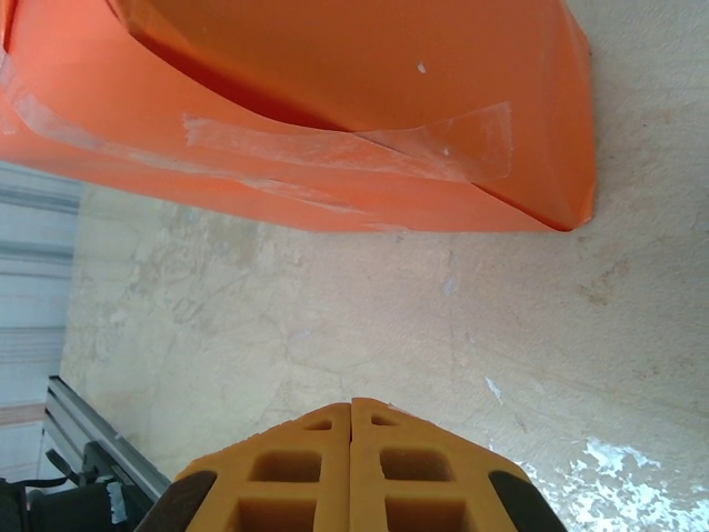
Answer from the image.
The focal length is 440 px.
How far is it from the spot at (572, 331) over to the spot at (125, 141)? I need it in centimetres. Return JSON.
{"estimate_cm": 14.6}
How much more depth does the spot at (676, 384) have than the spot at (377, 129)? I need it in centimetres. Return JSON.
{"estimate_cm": 5.6}
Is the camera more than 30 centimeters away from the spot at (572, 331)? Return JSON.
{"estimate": false}
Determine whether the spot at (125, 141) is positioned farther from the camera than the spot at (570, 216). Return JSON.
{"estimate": false}
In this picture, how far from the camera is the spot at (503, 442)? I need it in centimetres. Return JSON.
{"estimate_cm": 16.5}
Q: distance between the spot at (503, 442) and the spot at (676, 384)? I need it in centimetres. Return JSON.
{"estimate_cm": 6.1}
